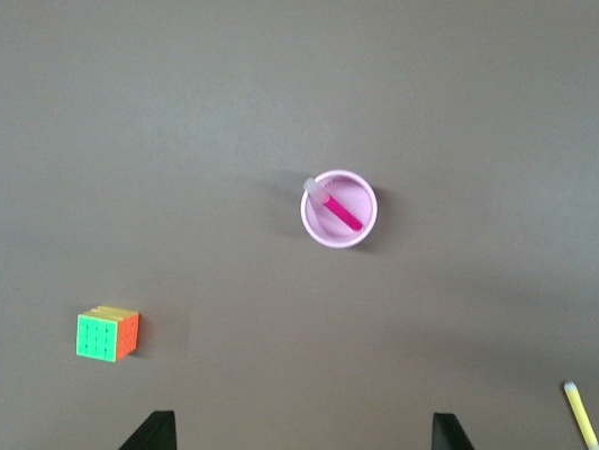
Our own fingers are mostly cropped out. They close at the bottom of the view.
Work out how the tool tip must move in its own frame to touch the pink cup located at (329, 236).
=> right 0.3 in / up 3.0 in / forward 16.2 in
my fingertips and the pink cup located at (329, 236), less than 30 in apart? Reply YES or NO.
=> YES
